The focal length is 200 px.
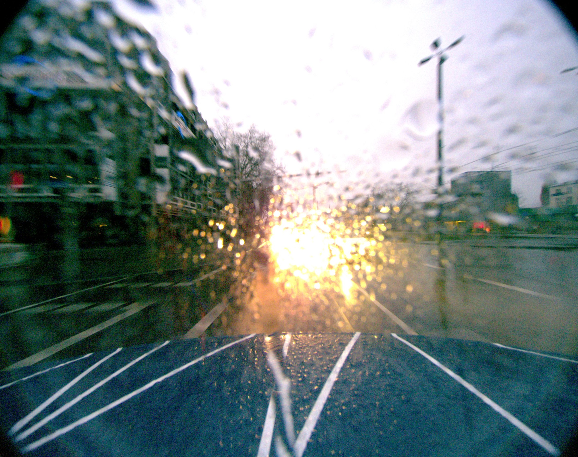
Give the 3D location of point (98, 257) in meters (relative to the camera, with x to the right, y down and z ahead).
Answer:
(-12.17, 1.72, 12.89)

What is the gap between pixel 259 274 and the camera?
26.3 ft

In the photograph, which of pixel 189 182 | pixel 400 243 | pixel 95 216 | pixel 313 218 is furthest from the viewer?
pixel 313 218

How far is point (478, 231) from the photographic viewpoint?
41.8m

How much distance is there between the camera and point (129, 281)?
7450 mm

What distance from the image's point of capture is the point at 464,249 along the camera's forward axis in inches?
607

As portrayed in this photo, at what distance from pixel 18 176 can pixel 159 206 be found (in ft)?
36.9

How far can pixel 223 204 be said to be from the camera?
139 ft

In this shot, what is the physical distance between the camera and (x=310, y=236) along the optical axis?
97.4 feet

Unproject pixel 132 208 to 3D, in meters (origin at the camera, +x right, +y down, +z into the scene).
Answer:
(-13.23, -1.84, 17.02)

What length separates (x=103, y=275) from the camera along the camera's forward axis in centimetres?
847

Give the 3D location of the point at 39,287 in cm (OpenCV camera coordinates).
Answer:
(-856, 192, 693)

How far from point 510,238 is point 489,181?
35511 mm

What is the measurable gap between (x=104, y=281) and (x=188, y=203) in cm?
1881

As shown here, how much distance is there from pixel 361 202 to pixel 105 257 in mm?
29261

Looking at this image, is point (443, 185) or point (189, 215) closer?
point (443, 185)

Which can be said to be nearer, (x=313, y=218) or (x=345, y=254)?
(x=345, y=254)

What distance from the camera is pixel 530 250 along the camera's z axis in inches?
434

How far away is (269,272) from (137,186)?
15991mm

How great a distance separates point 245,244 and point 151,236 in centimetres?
908

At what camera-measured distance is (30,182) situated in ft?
53.7

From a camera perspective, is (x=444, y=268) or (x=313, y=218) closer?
(x=444, y=268)

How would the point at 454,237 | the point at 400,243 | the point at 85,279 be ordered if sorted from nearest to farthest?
the point at 85,279 < the point at 400,243 < the point at 454,237
